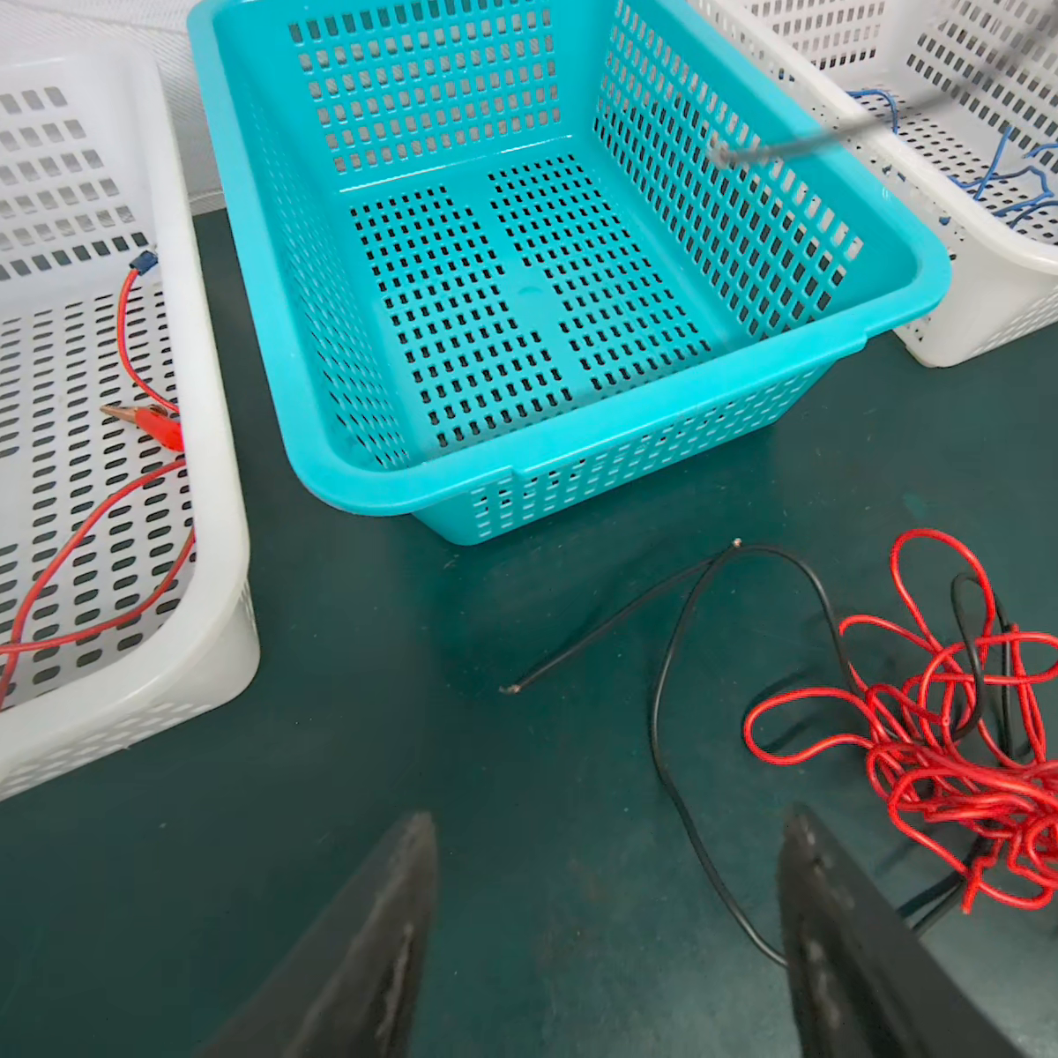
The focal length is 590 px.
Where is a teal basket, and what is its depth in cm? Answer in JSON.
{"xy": [546, 302], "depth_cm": 36.6}
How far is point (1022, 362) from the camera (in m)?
0.36
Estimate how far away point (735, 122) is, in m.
0.32
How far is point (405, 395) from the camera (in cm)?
32.7
